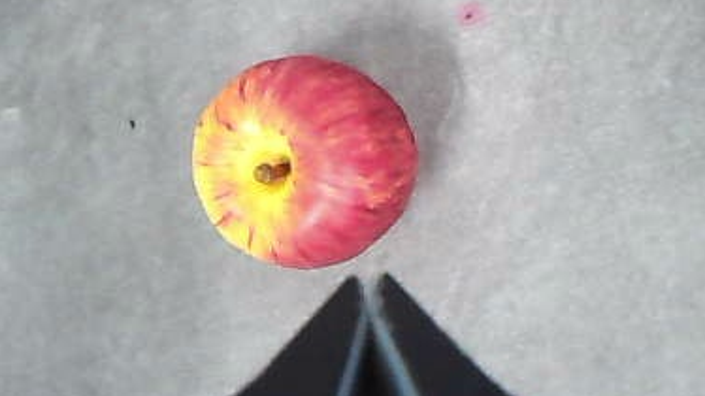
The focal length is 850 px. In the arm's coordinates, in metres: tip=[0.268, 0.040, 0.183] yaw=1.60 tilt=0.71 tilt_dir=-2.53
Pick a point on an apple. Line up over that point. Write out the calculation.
Apple: pixel (306, 161)
Spot straight below the gripper: (585, 306)
Offset right in the image ≈ -0.073 m
Offset up in the image ≈ 0.044 m
Image right, in the arm's axes = (cos(yaw), sin(yaw)) = (cos(1.60), sin(1.60)) = (-0.029, 1.000)
Image up, in the arm's axes = (-sin(yaw), cos(yaw)) = (-1.000, -0.029)
Move = offset right * image right + offset up * image up = -0.073 * (-0.029, 1.000) + 0.044 * (-1.000, -0.029) = (-0.042, -0.074) m
Target = tip + move = (0.268, 0.040) + (-0.042, -0.074) = (0.226, -0.034) m
Length of the move = sqrt((-0.042)^2 + (-0.074)^2) = 0.085 m
Already lined up (within 0.02 m)? 0.085 >= 0.02, so no
